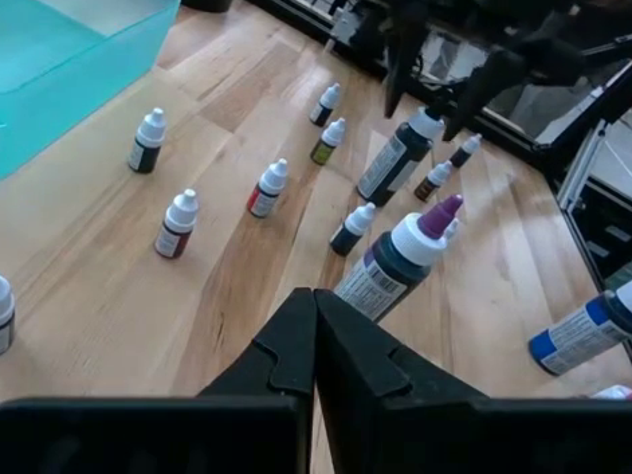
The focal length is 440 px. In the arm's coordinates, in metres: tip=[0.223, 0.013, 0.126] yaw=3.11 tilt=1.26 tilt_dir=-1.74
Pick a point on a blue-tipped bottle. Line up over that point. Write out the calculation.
Blue-tipped bottle: pixel (613, 317)
Spot straight below the gripper: below the image
Offset right in the image ~ 0.277 m
Offset up in the image ~ 0.133 m
Image right, in the arm's axes = (cos(yaw), sin(yaw)) = (cos(3.11), sin(3.11)) = (-1.000, 0.032)
Image up, in the arm's axes = (-sin(yaw), cos(yaw)) = (-0.032, -1.000)
Move = offset right * image right + offset up * image up = 0.277 * (-1.000, 0.032) + 0.133 * (-0.032, -1.000) = (-0.281, -0.124) m
New position = tip + move = (0.223, 0.013) + (-0.281, -0.124) = (-0.058, -0.111) m
Distance to move = sqrt((-0.281)**2 + (-0.124)**2) = 0.307 m
Lined up already (within 0.02 m)? 0.307 >= 0.02, so no
